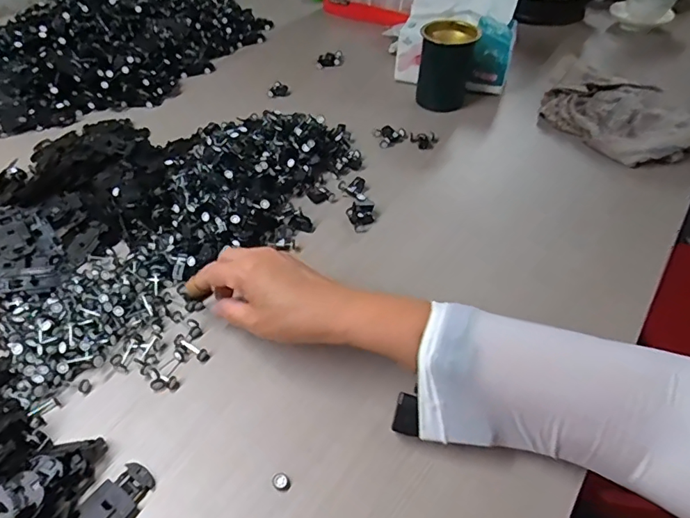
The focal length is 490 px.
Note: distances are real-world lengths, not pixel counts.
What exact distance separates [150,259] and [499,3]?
608 mm

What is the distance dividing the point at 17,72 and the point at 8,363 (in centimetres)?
49.6

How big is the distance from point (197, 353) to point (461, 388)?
0.725 ft

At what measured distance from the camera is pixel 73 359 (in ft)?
1.322

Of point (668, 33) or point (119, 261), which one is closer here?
point (119, 261)

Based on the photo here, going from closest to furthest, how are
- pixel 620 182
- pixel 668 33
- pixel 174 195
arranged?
pixel 174 195, pixel 620 182, pixel 668 33

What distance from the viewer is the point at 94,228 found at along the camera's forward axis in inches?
20.13

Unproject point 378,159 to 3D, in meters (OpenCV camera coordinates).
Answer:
(0.041, -0.128, 0.641)

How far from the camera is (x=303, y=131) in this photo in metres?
0.587

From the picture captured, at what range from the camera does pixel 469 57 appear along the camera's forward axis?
0.701m

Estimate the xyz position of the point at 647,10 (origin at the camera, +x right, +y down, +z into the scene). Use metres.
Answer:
(0.490, -0.403, 0.836)

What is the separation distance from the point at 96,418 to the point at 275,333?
6.34 inches

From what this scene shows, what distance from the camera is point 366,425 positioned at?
1.243ft

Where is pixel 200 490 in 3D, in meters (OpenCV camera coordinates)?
(-0.103, 0.165, 0.346)

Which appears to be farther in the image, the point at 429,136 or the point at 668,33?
the point at 668,33

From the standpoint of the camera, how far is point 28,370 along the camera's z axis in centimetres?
39.1

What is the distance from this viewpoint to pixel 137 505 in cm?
33.9

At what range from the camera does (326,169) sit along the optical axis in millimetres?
602

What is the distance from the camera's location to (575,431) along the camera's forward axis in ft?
1.082

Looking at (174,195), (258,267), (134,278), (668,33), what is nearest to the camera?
(258,267)

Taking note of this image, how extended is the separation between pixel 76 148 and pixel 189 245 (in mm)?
228

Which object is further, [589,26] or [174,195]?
[589,26]

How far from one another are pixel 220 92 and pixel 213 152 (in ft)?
0.800
